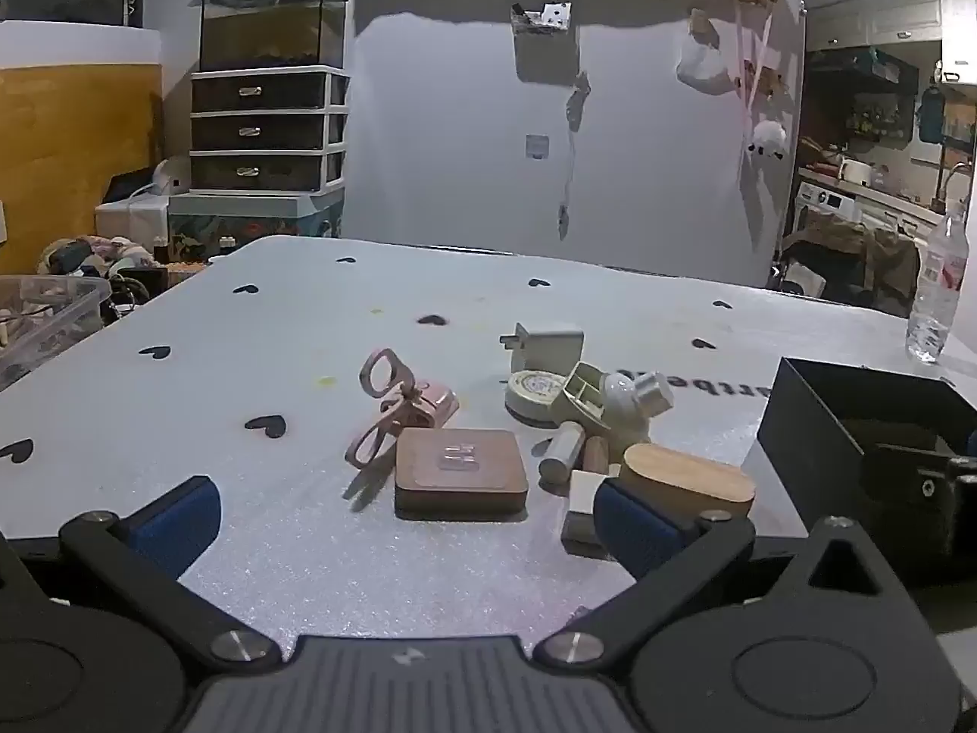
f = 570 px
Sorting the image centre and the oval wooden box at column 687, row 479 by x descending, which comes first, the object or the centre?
The object.
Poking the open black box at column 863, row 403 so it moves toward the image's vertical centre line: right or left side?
Right.
